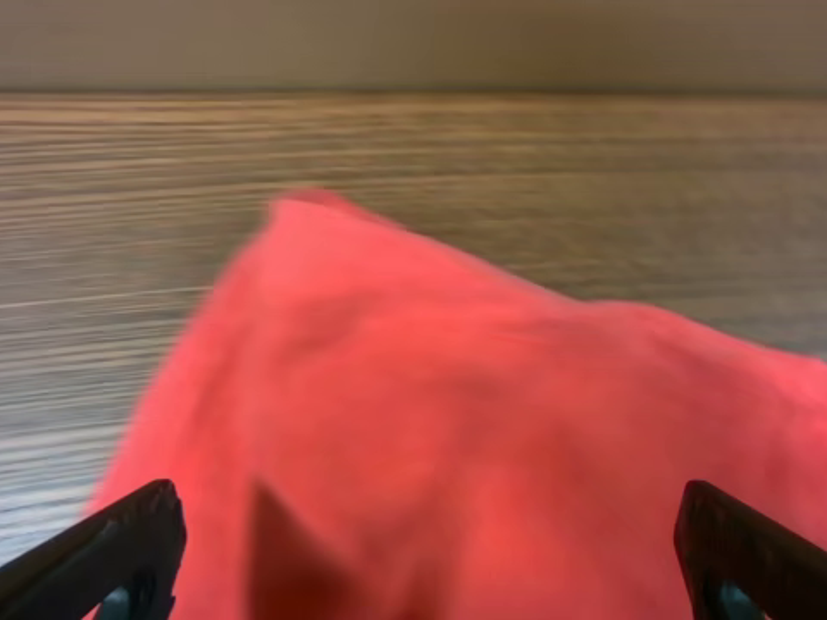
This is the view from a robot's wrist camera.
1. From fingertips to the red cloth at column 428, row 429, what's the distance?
roughly 0.047 m
